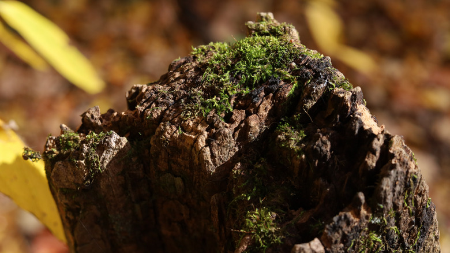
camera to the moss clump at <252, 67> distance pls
21.3 cm

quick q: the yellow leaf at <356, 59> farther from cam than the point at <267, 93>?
yes

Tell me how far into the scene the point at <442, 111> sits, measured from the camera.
42.0 cm

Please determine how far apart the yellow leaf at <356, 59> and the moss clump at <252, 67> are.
23.6 cm

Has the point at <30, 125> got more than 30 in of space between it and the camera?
no

